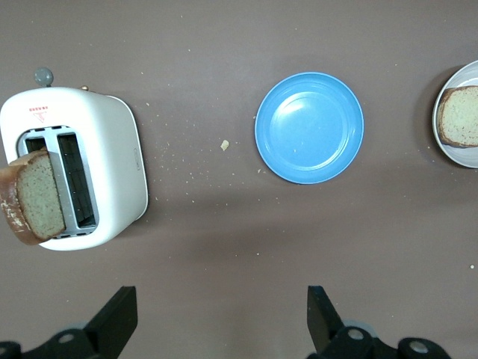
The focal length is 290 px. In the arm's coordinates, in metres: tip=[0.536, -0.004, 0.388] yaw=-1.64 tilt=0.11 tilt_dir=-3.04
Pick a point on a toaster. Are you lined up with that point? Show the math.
Toaster: at (87, 130)
Where the gripper would land: (232, 174)
Gap right in the picture ~ -0.186 m
Gap up in the picture ~ 0.089 m
Picture right, in the arm's axes = (cos(yaw), sin(yaw)) = (cos(-1.64), sin(-1.64)) = (-0.069, -0.998)
Picture up, in the arm's axes = (-sin(yaw), cos(yaw)) = (0.998, -0.069)
Move = gap right * picture right + gap up * picture up = -0.186 * (-0.069, -0.998) + 0.089 * (0.998, -0.069) = (0.102, 0.179) m
Goal = tip + move = (0.536, -0.004) + (0.102, 0.179) = (0.638, 0.175) m
Length of the move = sqrt(0.102**2 + 0.179**2) = 0.206 m
Lined up (within 0.02 m)? 0.206 >= 0.02, so no
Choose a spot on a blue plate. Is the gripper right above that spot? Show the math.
Blue plate: at (309, 119)
Where the gripper would land: (232, 174)
Gap right in the picture ~ 0.144 m
Gap up in the picture ~ 0.101 m
Picture right, in the arm's axes = (cos(yaw), sin(yaw)) = (cos(-1.64), sin(-1.64)) = (-0.069, -0.998)
Picture up, in the arm's axes = (-sin(yaw), cos(yaw)) = (0.998, -0.069)
Move = gap right * picture right + gap up * picture up = 0.144 * (-0.069, -0.998) + 0.101 * (0.998, -0.069) = (0.091, -0.151) m
Goal = tip + move = (0.536, -0.004) + (0.091, -0.151) = (0.627, -0.155) m
Length of the move = sqrt(0.091**2 + (-0.151)**2) = 0.176 m
Lined up (within 0.02 m)? 0.176 >= 0.02, so no
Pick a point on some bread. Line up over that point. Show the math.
Bread: at (30, 205)
Where the gripper would land: (232, 174)
Gap right in the picture ~ -0.232 m
Gap up in the picture ~ 0.005 m (measured parallel to the ground, though from here the point appears below the landing spot)
Picture right, in the arm's axes = (cos(yaw), sin(yaw)) = (cos(-1.64), sin(-1.64)) = (-0.069, -0.998)
Picture up, in the arm's axes = (-sin(yaw), cos(yaw)) = (0.998, -0.069)
Move = gap right * picture right + gap up * picture up = -0.232 * (-0.069, -0.998) + 0.005 * (0.998, -0.069) = (0.021, 0.231) m
Goal = tip + move = (0.536, -0.004) + (0.021, 0.231) = (0.557, 0.227) m
Length of the move = sqrt(0.021**2 + 0.231**2) = 0.232 m
Already lined up (within 0.02 m)? 0.232 >= 0.02, so no
